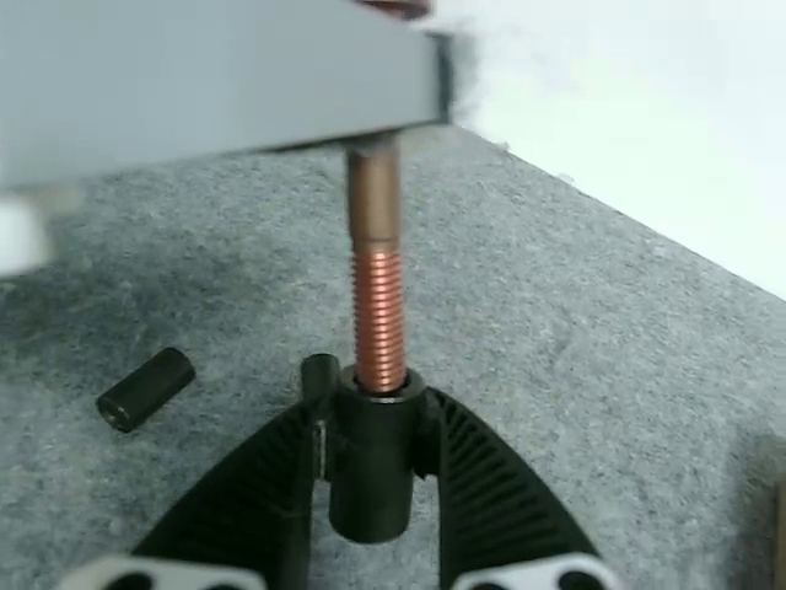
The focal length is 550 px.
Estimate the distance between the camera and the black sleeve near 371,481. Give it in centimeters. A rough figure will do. 12 cm
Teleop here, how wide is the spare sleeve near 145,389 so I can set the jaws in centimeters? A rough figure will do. 2 cm
